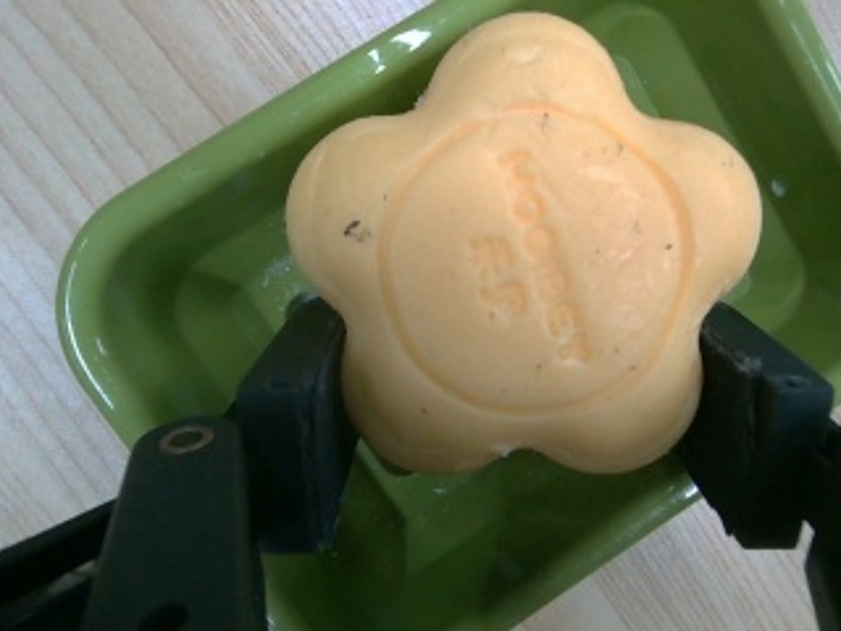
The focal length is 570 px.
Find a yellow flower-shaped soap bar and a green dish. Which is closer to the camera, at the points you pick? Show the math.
Yellow flower-shaped soap bar: at (526, 222), depth ≈ 5.5 cm
Green dish: at (463, 545), depth ≈ 10.7 cm
Depths: 5.5 < 10.7
Answer: yellow flower-shaped soap bar
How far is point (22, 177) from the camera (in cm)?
11.3
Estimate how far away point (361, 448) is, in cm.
11.5
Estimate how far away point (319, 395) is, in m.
0.06
